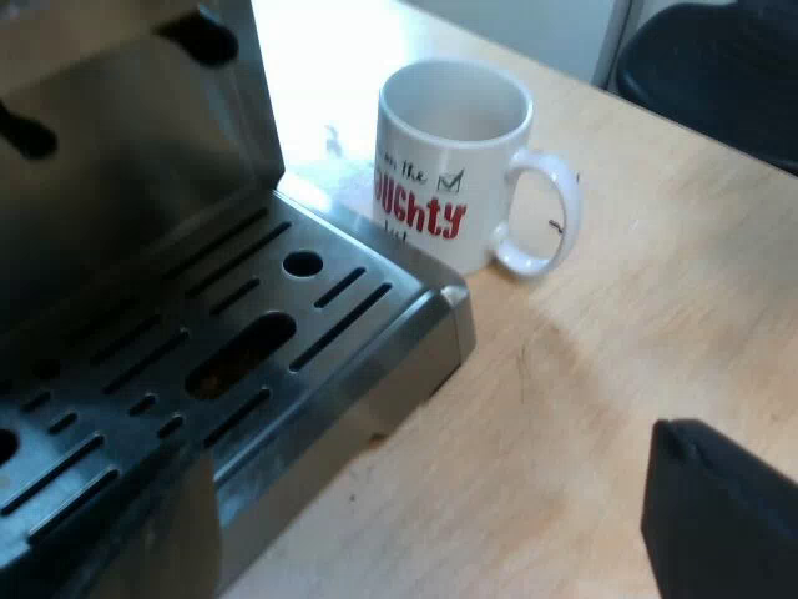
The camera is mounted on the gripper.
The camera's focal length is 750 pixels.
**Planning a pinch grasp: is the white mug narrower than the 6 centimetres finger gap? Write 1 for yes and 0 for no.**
0

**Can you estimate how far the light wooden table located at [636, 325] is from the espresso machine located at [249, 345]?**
About 21.9 centimetres apart.

